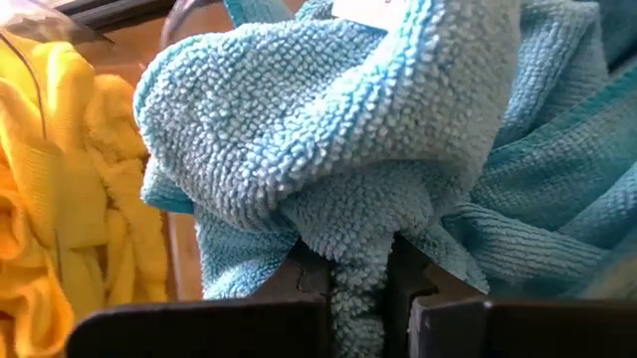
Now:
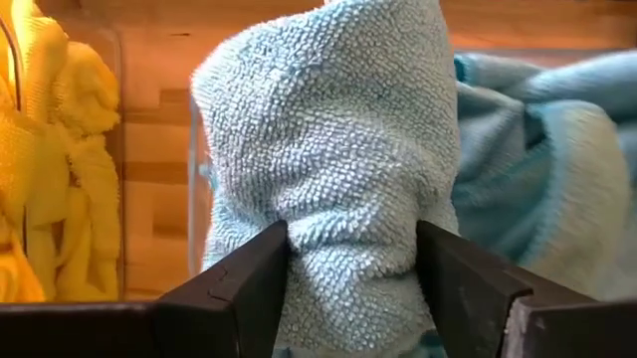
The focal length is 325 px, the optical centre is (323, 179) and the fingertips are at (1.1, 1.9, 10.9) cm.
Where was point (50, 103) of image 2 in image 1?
[82, 131]
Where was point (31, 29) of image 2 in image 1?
[59, 65]
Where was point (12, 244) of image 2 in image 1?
[46, 266]
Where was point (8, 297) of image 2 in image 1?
[39, 322]
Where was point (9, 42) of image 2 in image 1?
[32, 76]
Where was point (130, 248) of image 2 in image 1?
[178, 270]
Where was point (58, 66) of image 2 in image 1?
[87, 96]
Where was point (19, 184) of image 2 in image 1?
[43, 205]
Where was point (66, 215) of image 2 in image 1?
[106, 237]
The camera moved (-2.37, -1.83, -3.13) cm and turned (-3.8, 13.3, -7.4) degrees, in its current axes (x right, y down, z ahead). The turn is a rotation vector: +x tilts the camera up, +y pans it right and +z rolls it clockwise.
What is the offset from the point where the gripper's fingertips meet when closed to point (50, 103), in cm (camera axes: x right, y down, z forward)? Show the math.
In image 1: (82, 131)
Lens distortion: small
With the camera's turn undone = (82, 131) rotated by (3.8, -13.3, 7.4) degrees = (-56, 49)
Disparity in x = -56 - 50 = -106 px
Pixels from centre = -56 - 323 = -379 px
Depth = (focal length · move right - pixels from centre · move ahead) / disparity = (325 · (-2.37) - (-379) · (-3.13)) / (-106) = (-770.25 - 1186.27) / (-106) = -1956.52 / (-106) = 18.5 cm
Right of the camera ≈ -15.8 cm
Down from the camera ≈ -4.4 cm
Offset = (right, down, depth) - fingertips = (-15.8, -4.4, 18.5) - (1.1, 1.9, 10.9) = (-16.9, -6.3, 7.6) cm
Would the fingertips close on that exact spot? no
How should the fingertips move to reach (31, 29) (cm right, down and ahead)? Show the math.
In image 1: (59, 65)
Lens distortion: small
With the camera's turn undone = (59, 65) rotated by (3.8, -13.3, 7.4) degrees = (-86, -44)
Disparity in x = -86 - 31 = -117 px
Pixels from centre = -86 - 323 = -409 px
Depth = (focal length · move right - pixels from centre · move ahead) / disparity = (325 · (-2.37) - (-409) · (-3.13)) / (-117) = (-770.25 - 1280.17) / (-117) = -2050.42 / (-117) = 17.5 cm
Right of the camera ≈ -15.9 cm
Down from the camera ≈ -8.2 cm
Offset = (right, down, depth) - fingertips = (-15.9, -8.2, 17.5) - (1.1, 1.9, 10.9) = (-17.0, -10.1, 6.6) cm
Would the fingertips close on that exact spot? no
